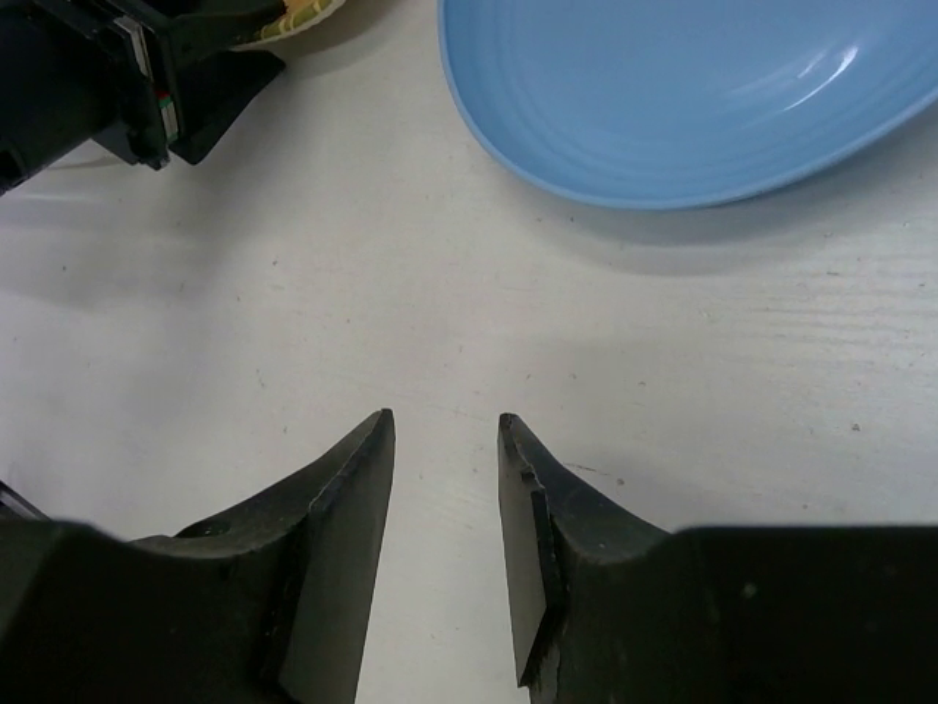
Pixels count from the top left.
the round blue plate at pixel [620, 103] range from camera: 20.3 centimetres
sideways alignment to the round blue plate at pixel [620, 103]: 5.9 centimetres right
